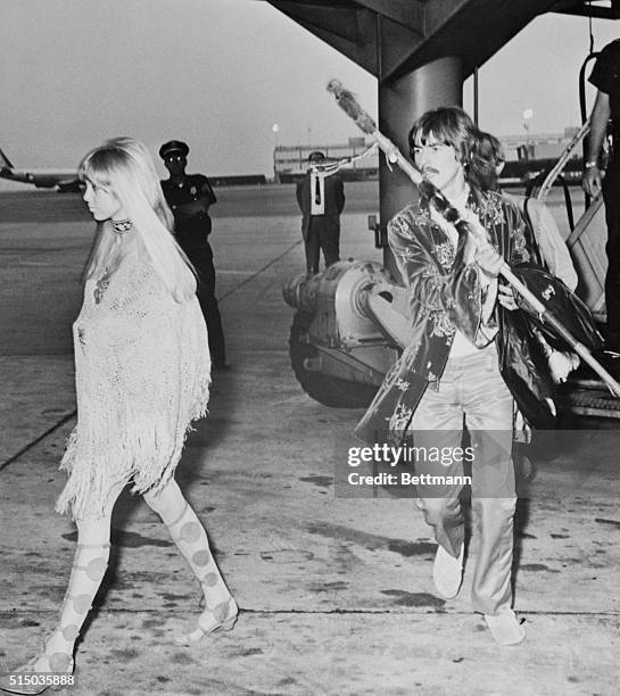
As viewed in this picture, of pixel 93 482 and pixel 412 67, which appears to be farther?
pixel 412 67

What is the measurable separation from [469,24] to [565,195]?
4.30ft

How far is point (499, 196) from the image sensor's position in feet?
14.3

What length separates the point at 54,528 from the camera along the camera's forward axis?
5801 millimetres

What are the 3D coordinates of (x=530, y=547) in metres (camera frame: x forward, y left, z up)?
(5.39, -0.90, -0.82)

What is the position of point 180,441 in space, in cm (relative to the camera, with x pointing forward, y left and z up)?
(403, 40, -29)

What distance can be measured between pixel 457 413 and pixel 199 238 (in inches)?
211

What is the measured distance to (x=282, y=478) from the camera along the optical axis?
664 cm

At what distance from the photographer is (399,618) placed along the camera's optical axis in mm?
4551

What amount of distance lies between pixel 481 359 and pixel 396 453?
21.0 inches

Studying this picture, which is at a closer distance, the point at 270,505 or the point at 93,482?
the point at 93,482

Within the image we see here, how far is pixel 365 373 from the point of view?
25.5 ft

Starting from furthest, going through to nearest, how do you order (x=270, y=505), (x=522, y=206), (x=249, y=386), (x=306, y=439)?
1. (x=249, y=386)
2. (x=306, y=439)
3. (x=270, y=505)
4. (x=522, y=206)

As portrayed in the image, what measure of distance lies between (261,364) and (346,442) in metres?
2.81

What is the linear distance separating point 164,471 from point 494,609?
1.16 meters

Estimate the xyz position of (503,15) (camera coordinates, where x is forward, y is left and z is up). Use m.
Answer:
(7.26, -1.06, 1.83)

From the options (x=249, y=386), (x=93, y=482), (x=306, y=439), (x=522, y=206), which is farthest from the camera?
(x=249, y=386)

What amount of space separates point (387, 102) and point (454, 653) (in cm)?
446

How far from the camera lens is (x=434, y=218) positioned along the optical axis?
425 cm

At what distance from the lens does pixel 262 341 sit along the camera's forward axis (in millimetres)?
11359

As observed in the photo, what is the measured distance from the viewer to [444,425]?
443 cm

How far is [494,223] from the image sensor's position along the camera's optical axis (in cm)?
428

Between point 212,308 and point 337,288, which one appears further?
point 212,308
